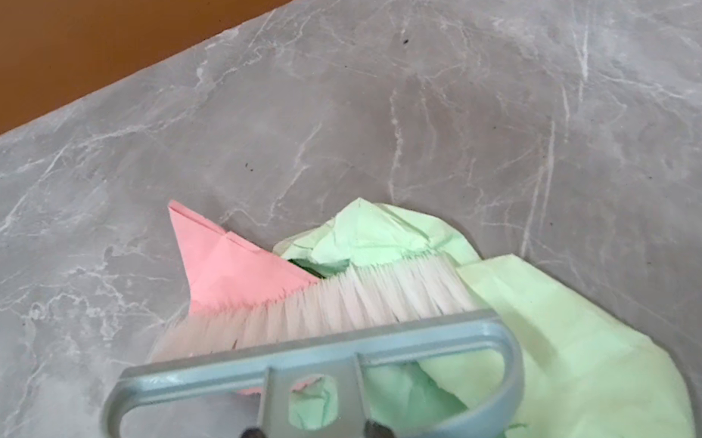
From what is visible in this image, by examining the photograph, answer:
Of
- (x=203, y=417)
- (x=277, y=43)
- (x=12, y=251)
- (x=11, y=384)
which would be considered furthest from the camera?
(x=277, y=43)

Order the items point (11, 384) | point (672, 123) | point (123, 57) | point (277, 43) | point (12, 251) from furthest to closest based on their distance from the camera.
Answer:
point (123, 57)
point (277, 43)
point (12, 251)
point (672, 123)
point (11, 384)

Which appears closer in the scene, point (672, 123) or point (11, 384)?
point (11, 384)

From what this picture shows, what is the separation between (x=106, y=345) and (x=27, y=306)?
0.167 feet

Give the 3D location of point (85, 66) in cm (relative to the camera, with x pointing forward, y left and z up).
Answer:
(35.6, 19.8, 10.6)

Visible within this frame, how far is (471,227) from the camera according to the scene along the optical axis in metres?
0.21

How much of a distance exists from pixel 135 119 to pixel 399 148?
16.4 centimetres

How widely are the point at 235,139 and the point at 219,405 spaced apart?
133mm

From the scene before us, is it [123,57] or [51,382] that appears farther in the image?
[123,57]

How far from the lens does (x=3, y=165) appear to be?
0.29 metres

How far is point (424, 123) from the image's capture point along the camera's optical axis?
0.25 m

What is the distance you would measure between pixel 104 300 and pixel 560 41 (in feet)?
0.83

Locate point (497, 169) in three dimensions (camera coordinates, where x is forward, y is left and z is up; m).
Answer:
(0.223, -0.062, 0.021)

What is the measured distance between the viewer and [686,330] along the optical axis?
0.17 metres

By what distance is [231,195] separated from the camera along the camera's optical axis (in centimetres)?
24.1

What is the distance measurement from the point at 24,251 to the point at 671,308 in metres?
0.27

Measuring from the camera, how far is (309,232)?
212mm

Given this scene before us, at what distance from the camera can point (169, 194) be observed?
0.821 ft

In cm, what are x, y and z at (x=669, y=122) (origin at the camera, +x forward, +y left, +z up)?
(22.3, -13.4, 4.0)

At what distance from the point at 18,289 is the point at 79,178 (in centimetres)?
6.6

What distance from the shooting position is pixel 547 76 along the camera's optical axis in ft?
0.83

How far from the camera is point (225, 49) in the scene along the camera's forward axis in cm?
32.5
